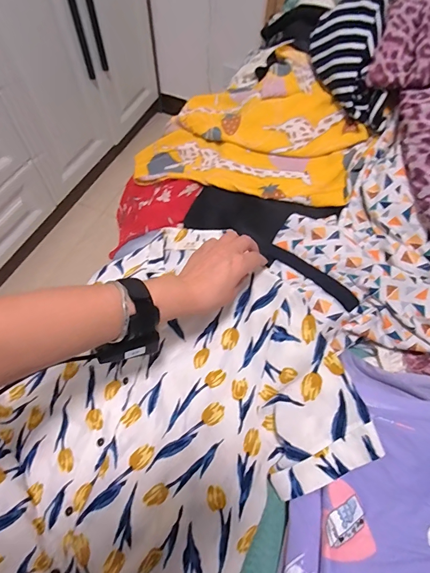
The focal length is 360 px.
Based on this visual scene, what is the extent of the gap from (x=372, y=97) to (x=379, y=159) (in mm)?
103

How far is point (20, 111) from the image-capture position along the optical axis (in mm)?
1005

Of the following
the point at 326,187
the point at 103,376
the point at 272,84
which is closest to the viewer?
the point at 103,376

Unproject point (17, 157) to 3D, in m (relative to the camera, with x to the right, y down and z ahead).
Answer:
(-0.575, -0.376, 1.039)

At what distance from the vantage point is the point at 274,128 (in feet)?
1.997

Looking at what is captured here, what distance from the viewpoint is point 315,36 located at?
597mm

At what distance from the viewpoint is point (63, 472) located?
0.447m

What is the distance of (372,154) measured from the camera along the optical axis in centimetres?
53.9

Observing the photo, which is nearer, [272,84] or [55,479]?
[55,479]

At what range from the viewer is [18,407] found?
0.519 m

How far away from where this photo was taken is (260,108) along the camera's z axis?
631 mm

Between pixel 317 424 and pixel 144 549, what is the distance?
0.770 feet

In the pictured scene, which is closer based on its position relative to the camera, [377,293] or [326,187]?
[377,293]

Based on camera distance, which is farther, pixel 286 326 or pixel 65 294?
pixel 286 326

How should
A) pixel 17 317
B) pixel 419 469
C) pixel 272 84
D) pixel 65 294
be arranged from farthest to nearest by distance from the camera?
1. pixel 272 84
2. pixel 419 469
3. pixel 65 294
4. pixel 17 317

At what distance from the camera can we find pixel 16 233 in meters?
1.136

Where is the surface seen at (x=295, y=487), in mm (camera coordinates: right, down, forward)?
(90, 224, 398)

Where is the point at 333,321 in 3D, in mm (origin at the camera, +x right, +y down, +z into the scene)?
(160, 47, 483)

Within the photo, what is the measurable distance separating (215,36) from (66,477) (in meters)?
1.547

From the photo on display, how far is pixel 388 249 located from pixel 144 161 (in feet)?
1.559

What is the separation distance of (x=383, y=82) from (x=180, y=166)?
0.359 m

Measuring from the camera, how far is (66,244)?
1.303 meters

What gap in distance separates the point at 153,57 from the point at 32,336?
154.6 cm
